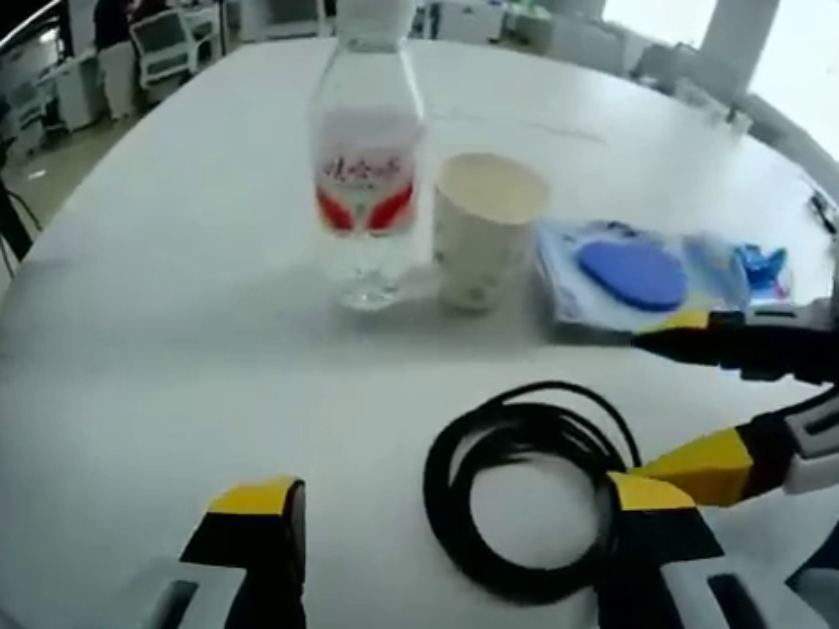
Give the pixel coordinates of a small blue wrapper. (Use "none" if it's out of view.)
(753,265)
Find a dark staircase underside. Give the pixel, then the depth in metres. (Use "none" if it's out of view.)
none
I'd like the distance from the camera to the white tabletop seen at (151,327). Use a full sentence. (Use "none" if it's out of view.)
In this image, the depth of the white tabletop seen at (151,327) is roughly 0.202 m.
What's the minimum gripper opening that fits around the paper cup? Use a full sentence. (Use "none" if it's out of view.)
The true width of the paper cup is 0.051 m.
